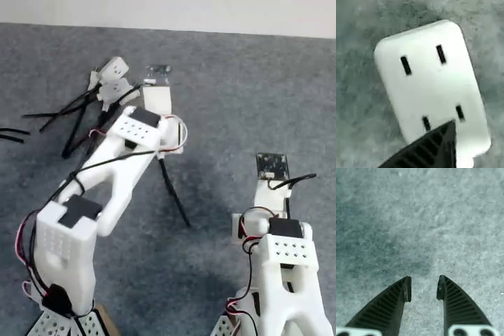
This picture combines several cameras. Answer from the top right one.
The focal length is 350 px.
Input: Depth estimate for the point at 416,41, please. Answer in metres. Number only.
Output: 0.125
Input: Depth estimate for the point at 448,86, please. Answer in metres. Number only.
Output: 0.128
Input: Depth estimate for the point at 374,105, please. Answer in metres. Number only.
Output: 0.141
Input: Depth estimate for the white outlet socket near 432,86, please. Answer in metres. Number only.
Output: 0.128
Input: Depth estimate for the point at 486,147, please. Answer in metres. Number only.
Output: 0.131
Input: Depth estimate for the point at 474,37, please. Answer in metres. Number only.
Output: 0.137
